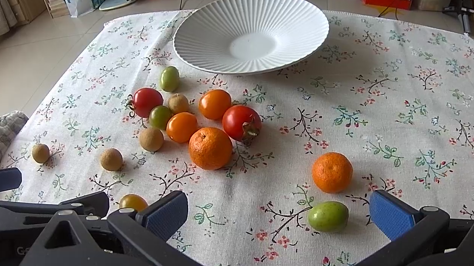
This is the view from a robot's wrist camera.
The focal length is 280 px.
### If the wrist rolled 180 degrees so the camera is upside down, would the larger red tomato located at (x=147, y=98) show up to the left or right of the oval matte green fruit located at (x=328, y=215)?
right

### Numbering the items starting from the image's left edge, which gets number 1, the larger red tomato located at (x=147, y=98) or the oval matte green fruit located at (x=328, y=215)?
the larger red tomato

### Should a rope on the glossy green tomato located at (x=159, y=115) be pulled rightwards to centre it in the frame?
yes

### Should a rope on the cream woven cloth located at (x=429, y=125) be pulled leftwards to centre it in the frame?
yes

